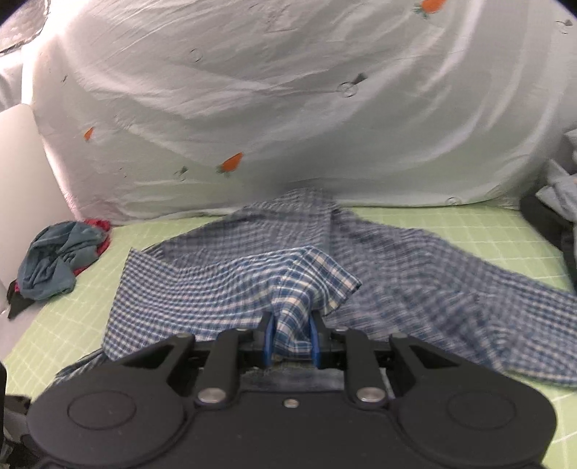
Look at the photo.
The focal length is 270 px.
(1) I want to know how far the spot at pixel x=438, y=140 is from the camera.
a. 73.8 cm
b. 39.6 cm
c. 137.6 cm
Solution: b. 39.6 cm
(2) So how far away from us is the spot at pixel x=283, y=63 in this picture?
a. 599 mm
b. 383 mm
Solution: b. 383 mm
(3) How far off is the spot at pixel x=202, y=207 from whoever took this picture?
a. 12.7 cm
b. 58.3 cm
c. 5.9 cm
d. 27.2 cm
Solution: b. 58.3 cm
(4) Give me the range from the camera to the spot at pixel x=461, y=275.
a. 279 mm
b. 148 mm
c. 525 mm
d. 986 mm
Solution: a. 279 mm
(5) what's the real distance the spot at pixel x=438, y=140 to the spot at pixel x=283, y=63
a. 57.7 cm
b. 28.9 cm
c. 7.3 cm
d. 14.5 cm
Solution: b. 28.9 cm
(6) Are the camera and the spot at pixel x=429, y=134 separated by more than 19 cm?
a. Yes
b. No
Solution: a. Yes
